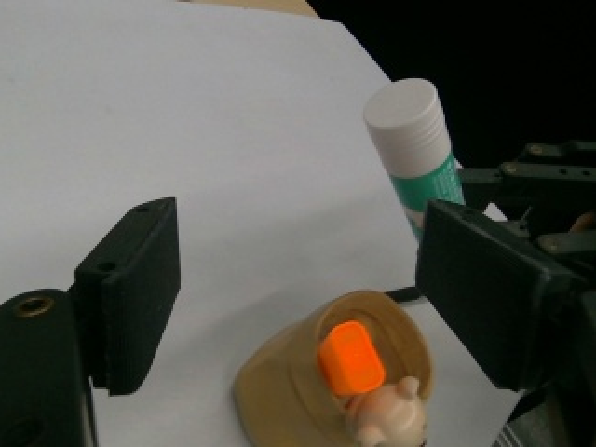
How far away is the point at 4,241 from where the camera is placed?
20.6cm

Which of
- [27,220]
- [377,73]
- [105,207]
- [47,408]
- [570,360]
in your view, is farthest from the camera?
[377,73]

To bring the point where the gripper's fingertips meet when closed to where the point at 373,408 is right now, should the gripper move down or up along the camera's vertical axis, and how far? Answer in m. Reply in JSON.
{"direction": "down", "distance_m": 0.065}

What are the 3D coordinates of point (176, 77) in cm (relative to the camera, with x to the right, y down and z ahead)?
(-10.8, -12.9, 34.9)

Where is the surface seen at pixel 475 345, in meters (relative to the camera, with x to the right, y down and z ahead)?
(0.038, 0.026, 0.089)

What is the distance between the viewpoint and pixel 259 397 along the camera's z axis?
20.3 cm

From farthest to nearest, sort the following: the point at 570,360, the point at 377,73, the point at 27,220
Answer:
the point at 377,73
the point at 27,220
the point at 570,360

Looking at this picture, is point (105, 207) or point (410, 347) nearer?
point (410, 347)

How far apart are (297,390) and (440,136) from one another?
0.403 feet

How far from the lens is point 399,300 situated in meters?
0.343

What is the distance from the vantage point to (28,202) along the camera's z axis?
0.224 meters

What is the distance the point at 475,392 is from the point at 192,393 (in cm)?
23.9

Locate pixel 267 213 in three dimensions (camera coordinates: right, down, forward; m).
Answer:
(-0.025, -0.008, 0.320)

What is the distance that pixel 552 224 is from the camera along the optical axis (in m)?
0.217

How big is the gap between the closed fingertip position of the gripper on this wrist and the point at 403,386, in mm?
84

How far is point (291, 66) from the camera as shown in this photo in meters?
0.464

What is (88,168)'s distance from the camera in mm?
256

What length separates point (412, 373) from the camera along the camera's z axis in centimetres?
21.8

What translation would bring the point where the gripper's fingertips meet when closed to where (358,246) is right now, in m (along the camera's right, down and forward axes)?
(0.050, 0.013, 0.243)

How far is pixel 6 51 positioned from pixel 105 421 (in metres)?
0.258

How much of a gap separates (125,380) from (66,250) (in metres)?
0.179

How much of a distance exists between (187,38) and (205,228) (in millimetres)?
218

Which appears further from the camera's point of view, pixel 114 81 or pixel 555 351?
pixel 114 81

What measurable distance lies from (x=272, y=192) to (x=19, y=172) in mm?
180

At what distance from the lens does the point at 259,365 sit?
20.7 cm

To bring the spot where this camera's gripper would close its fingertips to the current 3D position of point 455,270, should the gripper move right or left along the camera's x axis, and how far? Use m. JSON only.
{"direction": "right", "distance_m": 0.034}
